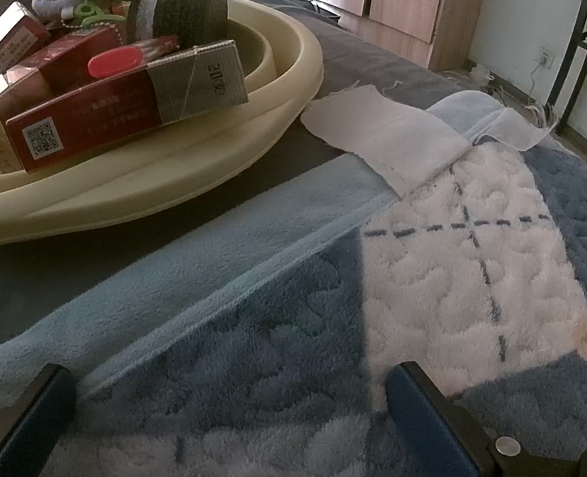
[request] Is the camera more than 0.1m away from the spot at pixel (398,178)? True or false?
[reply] true
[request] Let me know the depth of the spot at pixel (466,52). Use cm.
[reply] 159cm
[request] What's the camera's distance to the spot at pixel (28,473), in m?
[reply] 0.06m
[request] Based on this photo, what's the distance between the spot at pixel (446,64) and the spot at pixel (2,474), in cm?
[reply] 192cm
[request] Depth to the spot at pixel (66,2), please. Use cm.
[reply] 17cm
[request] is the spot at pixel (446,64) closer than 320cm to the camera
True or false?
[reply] true
